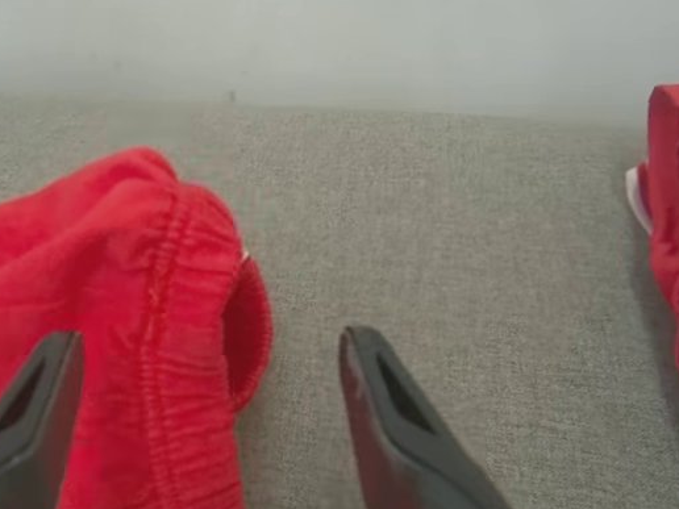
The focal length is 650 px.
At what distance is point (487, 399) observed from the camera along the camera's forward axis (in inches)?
8.31

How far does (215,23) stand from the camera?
1.421 feet

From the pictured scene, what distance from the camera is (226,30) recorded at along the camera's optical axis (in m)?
0.437

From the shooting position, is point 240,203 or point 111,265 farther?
point 240,203

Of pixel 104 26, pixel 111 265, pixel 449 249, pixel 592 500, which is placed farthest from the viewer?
pixel 104 26

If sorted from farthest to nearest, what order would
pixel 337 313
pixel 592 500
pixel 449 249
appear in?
pixel 449 249 > pixel 337 313 > pixel 592 500

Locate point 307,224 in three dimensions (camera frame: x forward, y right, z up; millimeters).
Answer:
(260, -13, 12)

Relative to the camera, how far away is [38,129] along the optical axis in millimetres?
298

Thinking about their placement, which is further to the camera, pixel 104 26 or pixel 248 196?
pixel 104 26

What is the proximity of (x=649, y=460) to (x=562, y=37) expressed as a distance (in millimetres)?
297

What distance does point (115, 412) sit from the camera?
11.2 centimetres

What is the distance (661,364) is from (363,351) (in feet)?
0.523

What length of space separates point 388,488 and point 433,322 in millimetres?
146

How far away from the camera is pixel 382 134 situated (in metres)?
0.308

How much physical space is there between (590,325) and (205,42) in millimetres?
323

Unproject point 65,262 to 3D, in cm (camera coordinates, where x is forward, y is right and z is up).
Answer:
(10.8, -4.8, -0.1)

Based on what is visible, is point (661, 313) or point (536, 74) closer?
point (661, 313)

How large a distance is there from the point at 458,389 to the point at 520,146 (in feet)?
0.459

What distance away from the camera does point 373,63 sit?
17.66 inches

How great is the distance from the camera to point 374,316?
22.8 cm

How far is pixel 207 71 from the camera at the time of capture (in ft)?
1.513

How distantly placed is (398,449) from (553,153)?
24.7cm

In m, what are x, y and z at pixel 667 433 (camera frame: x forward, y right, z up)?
(0.209, 0.097, -0.054)
